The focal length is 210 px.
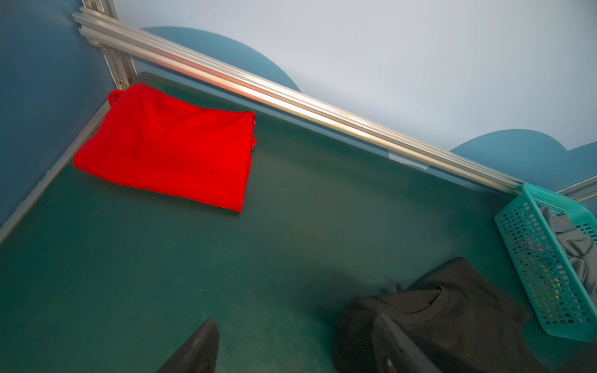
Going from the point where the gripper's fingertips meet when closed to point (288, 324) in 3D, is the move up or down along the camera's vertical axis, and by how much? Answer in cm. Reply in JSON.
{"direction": "down", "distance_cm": 12.5}

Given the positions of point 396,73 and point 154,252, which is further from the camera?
point 396,73

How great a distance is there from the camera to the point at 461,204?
562 millimetres

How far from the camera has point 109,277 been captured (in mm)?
261

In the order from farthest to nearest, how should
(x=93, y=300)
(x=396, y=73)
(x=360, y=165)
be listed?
(x=360, y=165) > (x=396, y=73) > (x=93, y=300)

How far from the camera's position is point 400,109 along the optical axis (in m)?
0.479

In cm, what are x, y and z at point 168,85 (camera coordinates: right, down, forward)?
(-26.1, -20.9, 42.9)

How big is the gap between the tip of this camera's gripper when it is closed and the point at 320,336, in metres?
0.260

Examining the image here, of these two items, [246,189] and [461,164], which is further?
[461,164]

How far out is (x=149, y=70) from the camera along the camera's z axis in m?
0.426

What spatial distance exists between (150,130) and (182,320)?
27.0 centimetres

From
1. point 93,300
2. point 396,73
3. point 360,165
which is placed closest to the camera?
point 93,300

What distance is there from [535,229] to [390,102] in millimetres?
433

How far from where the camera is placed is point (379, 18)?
348mm

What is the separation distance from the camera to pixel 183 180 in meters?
0.318

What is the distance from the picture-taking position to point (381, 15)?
345 millimetres

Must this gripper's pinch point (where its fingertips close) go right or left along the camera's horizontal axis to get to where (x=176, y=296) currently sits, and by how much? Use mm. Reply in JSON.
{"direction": "left", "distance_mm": 156}

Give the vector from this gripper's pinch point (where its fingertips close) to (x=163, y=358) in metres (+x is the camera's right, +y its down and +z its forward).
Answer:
(-0.153, 0.129, 0.149)

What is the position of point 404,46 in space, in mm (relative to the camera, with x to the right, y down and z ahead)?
(198, -250, 380)

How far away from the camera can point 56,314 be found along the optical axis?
0.233 meters

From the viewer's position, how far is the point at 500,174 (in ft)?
1.789

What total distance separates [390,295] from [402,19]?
44.0cm

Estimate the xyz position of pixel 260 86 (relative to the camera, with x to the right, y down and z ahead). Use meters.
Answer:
(-0.066, -0.190, 0.398)

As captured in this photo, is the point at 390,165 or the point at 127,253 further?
the point at 390,165

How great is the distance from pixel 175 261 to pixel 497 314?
1.920ft

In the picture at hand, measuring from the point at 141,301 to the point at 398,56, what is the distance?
55.0cm

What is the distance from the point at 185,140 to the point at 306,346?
1.146 feet
